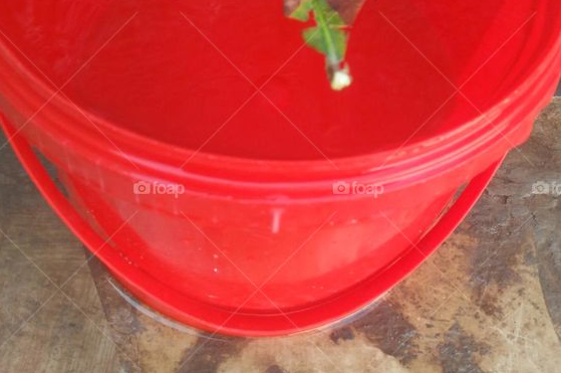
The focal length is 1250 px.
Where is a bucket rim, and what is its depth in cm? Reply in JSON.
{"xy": [286, 168], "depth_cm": 53.1}
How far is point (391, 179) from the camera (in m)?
0.544
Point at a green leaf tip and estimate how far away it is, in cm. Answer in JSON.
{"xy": [326, 37], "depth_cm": 56.9}
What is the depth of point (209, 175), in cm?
53.3
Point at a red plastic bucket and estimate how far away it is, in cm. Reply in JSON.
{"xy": [221, 51], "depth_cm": 70.6}
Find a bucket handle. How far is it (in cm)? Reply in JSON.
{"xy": [230, 326], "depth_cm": 67.5}
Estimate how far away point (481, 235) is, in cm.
77.0
